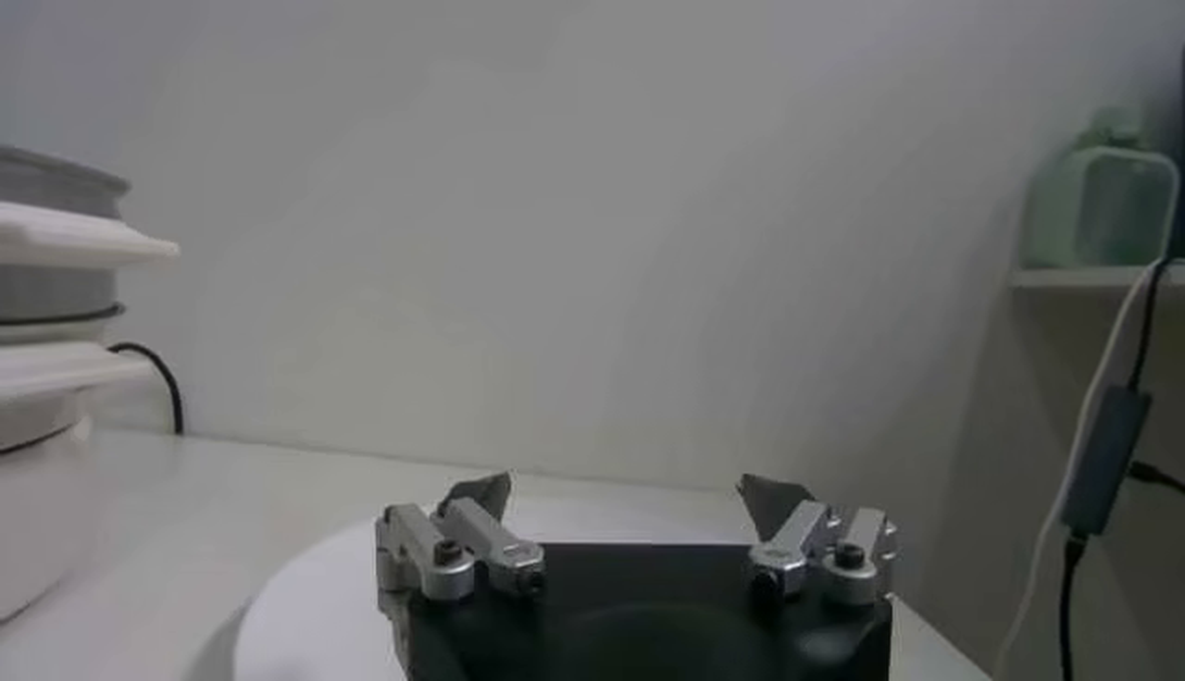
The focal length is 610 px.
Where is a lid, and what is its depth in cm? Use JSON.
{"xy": [47, 237], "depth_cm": 24.1}
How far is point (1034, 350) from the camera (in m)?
0.674
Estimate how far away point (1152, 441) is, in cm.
65.2
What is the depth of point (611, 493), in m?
0.608
